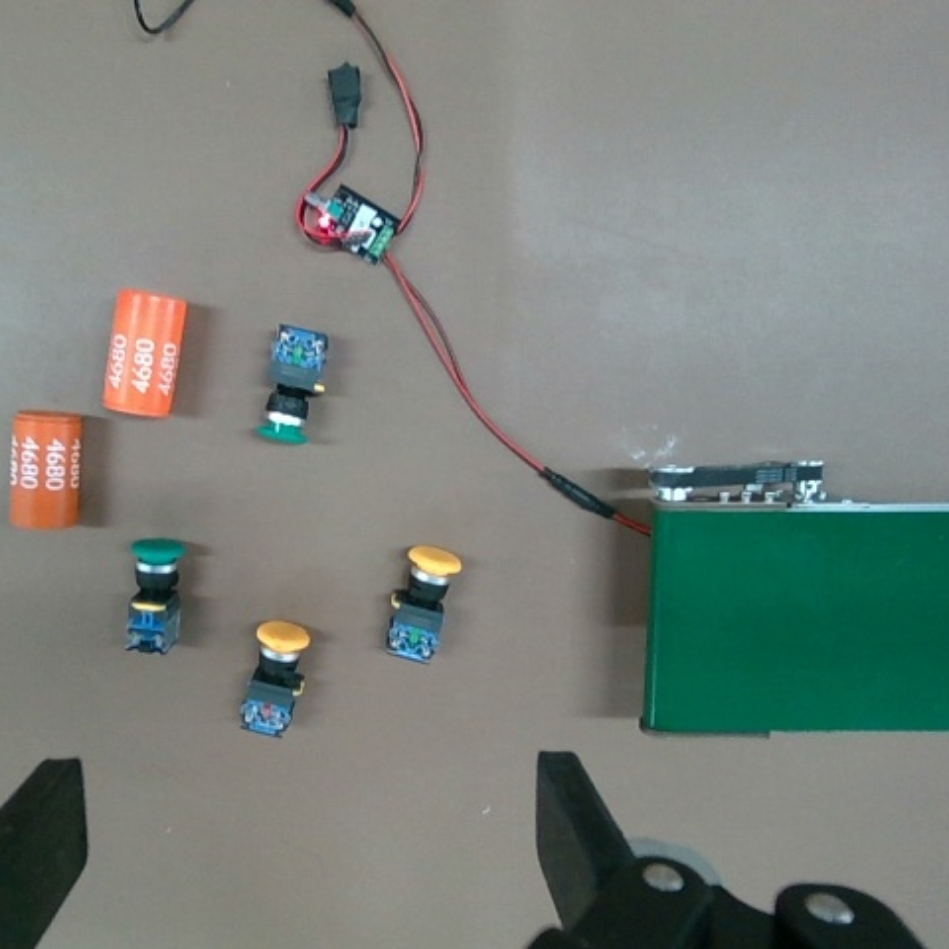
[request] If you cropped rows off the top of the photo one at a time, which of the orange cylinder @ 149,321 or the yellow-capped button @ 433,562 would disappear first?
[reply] the orange cylinder
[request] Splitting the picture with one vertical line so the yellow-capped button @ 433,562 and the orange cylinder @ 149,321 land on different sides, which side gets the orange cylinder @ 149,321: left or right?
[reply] left
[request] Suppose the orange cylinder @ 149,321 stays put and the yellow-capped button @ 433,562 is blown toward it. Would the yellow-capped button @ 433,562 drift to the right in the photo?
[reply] no
